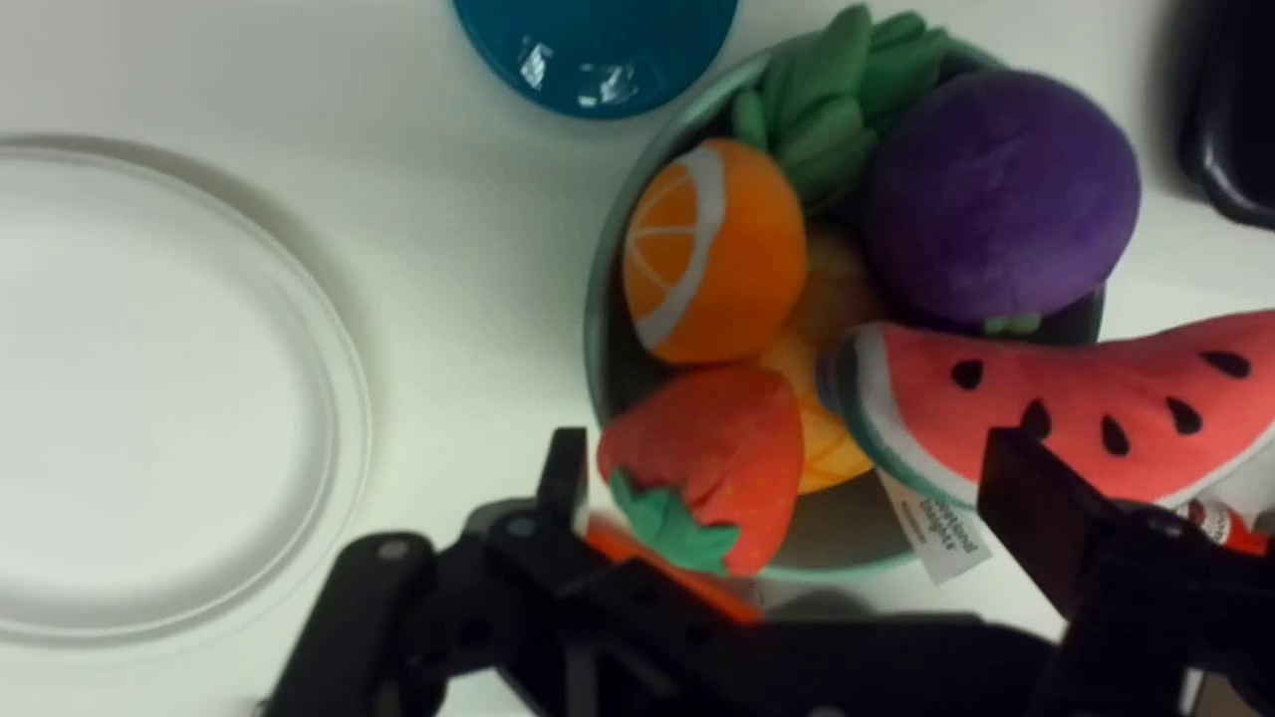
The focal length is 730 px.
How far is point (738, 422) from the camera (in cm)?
17.1
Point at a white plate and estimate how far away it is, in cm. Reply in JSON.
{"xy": [150, 378], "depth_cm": 24.8}
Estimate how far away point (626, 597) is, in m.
0.091
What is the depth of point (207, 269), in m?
0.243
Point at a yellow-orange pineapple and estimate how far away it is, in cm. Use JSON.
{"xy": [827, 452], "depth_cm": 20.8}
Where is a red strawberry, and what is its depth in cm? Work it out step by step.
Position in the image: (712, 449)
Edges: (700, 371), (700, 572)
Apparent size = 572 - 371 = 201 px
Real size ≈ 4.9 cm
Distance = focal length * real size / apparent size = 730 * 4.9 / 201 = 17.8 cm
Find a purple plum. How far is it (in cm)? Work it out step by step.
Position in the image: (1001, 194)
Edges: (876, 152), (1125, 249)
Apparent size = sqrt((1125 - 876)^2 + (249 - 152)^2) = 267 px
Real size ≈ 6.5 cm
Distance = focal length * real size / apparent size = 730 * 6.5 / 267 = 17.8 cm
